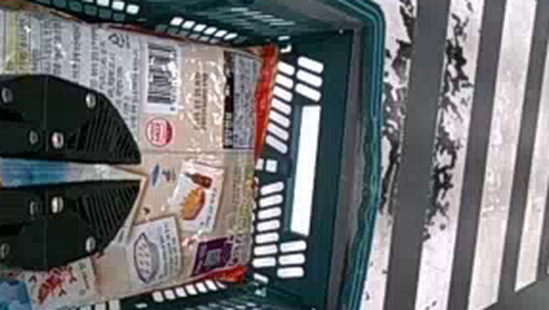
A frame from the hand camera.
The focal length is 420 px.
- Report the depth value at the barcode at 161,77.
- approximately 227 millimeters
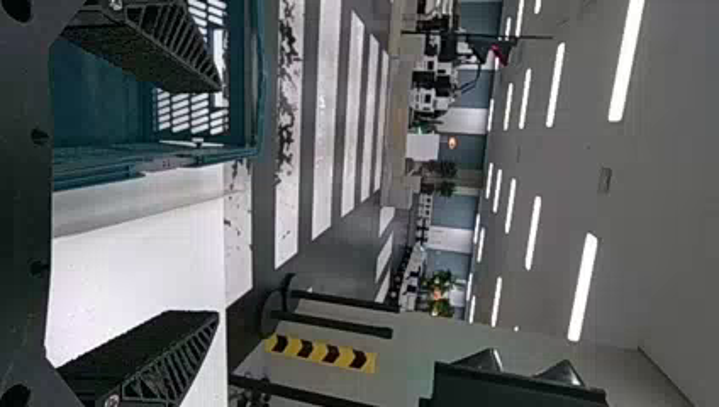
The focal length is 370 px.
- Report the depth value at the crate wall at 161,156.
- approximately 307 millimeters
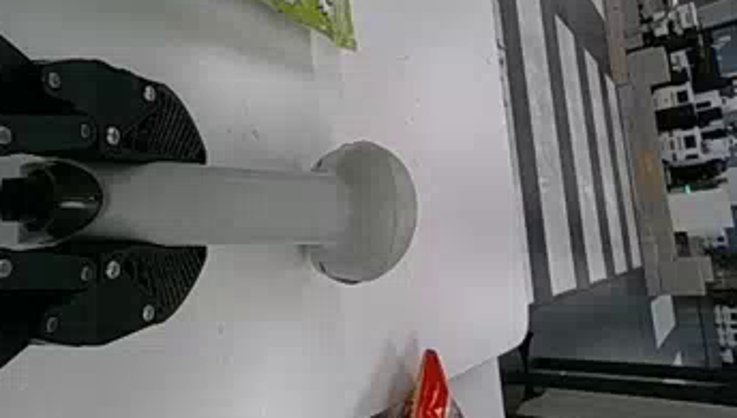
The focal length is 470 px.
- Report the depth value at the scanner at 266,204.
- approximately 208 millimeters
